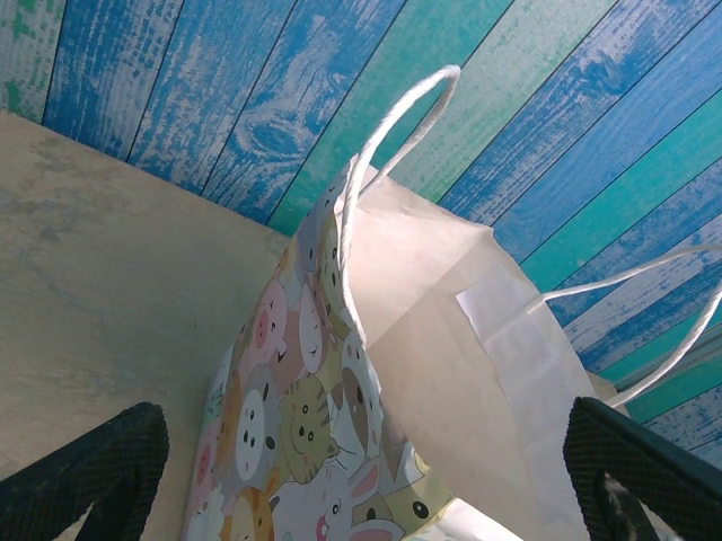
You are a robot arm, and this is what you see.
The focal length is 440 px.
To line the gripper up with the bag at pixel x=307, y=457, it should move 2.6 cm to the left and 9.1 cm down.
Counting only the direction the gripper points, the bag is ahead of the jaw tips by 6.8 cm.
